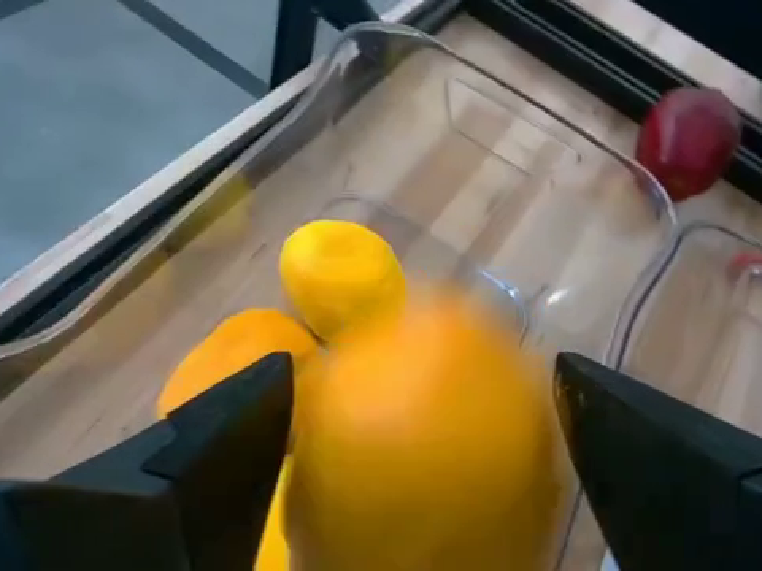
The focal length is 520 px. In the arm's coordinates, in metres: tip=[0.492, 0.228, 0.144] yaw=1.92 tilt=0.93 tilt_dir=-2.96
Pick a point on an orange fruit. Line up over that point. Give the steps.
Orange fruit: pixel (431, 419)
Where the gripper would land: (337, 502)
Offset right in the image ≈ -0.004 m
Offset up in the image ≈ -0.013 m (measured in the arm's xy plane; from this camera angle, the point appears above the landing spot)
Image right, in the arm's axes = (cos(yaw), sin(yaw)) = (cos(1.92), sin(1.92)) = (-0.342, 0.940)
Image up, in the arm's axes = (-sin(yaw), cos(yaw)) = (-0.940, -0.342)
Move = offset right × image right + offset up × image up = -0.004 × (-0.342, 0.940) + (-0.013) × (-0.940, -0.342) = (0.014, 0.001) m
New position = tip + move = (0.492, 0.228) + (0.014, 0.001) = (0.506, 0.229) m
Length of the move = √(0.014² + 0.001²) = 0.014 m
Already lined up (within 0.02 m)? 0.014 < 0.02, so yes
